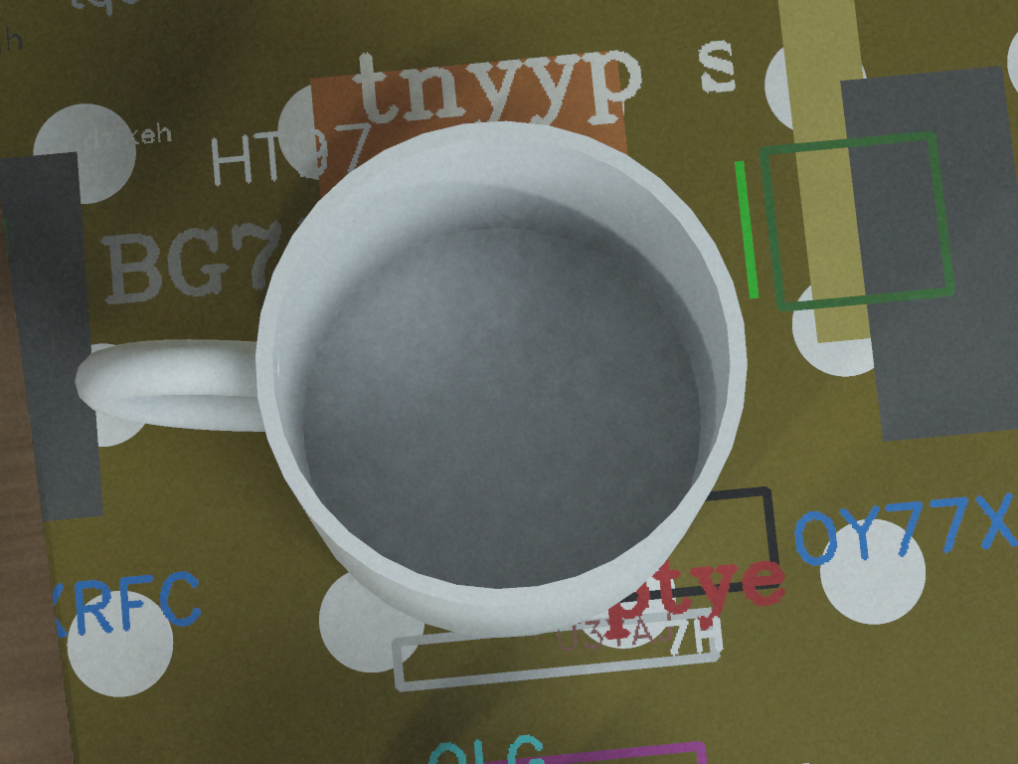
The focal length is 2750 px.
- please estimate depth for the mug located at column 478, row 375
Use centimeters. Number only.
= 55.8
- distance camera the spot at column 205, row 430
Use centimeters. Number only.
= 56.0
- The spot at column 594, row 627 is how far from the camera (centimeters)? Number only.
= 55.3
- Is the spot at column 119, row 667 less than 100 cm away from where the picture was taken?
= yep
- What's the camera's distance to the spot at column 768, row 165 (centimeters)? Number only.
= 56.9
